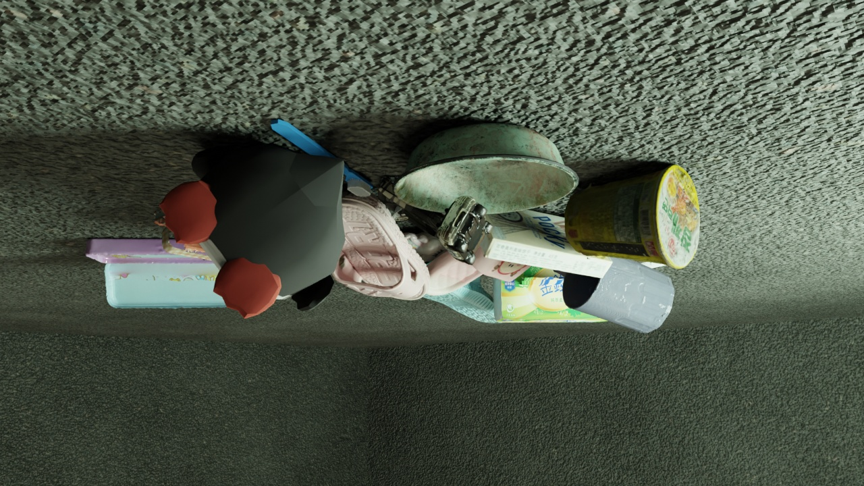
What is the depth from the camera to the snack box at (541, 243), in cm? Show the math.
Opposite edges: (488, 241), (612, 263)
True size parallel to the image plane ~ 13.9 cm
Apparent size = sqrt((612 - 488)**2 + (263 - 241)**2) = 126 px
Focal length ~ 620 px
Depth = focal length * true size / apparent size = 620 * 13.9 / 126 = 68.4 cm
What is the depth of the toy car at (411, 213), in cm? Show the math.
Opposite edges: (379, 181), (438, 229)
True size parallel to the image plane ~ 7.6 cm
Apparent size = sqrt((438 - 379)**2 + (229 - 181)**2) = 76 px
Depth = focal length * true size / apparent size = 620 * 7.6 / 76 = 62.0 cm
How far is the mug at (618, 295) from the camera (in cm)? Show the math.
Opposite edges: (566, 274), (671, 310)
True size parallel to the image plane ~ 13.8 cm
Apparent size = sqrt((671 - 566)**2 + (310 - 274)**2) = 111 px
Depth = focal length * true size / apparent size = 620 * 13.8 / 111 = 77.1 cm
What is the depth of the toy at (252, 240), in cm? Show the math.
Opposite edges: (160, 220), (342, 220)
True size parallel to the image plane ~ 16.7 cm
Apparent size = 342 - 160 = 182 px
Depth = focal length * true size / apparent size = 620 * 16.7 / 182 = 56.9 cm
